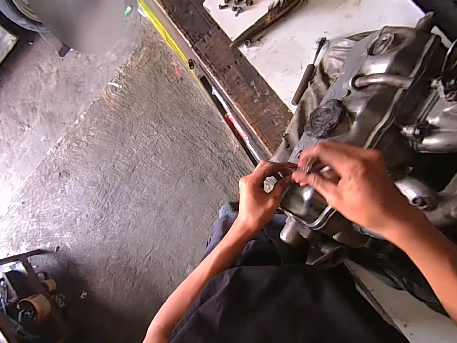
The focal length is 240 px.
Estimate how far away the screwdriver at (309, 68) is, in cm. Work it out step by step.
Edge pixels: (325, 36), (294, 105)
Real size across the line of sight ≈ 19.9 cm
Apparent size = √((325 − 294)² + (105 − 36)²) = 76 px
Depth = focal length × real size / apparent size = 240 × 19.9 / 76 = 62.8 cm
